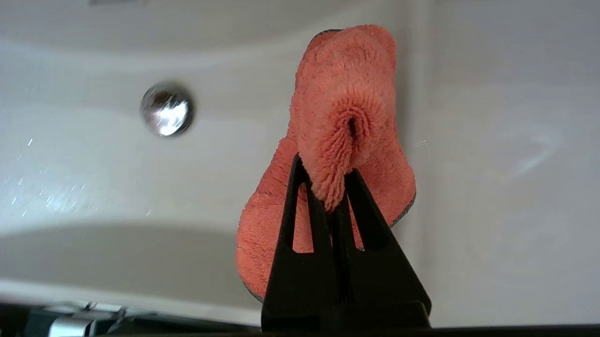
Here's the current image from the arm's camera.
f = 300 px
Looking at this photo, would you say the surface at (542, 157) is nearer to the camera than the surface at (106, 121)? yes
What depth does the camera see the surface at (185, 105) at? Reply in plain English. Maybe 0.396 metres.
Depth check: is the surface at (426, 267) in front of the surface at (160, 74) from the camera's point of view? yes
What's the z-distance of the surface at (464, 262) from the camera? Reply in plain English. Roughly 0.279 metres.
